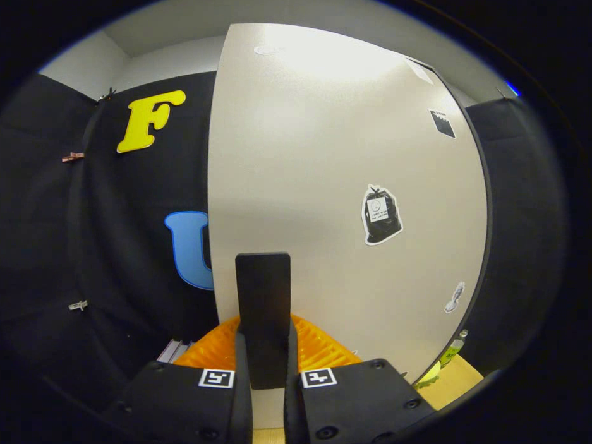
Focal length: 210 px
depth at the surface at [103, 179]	457 millimetres.
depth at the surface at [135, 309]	492 millimetres.
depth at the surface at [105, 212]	459 millimetres.
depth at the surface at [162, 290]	529 millimetres.
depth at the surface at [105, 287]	443 millimetres.
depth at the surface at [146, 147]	502 millimetres.
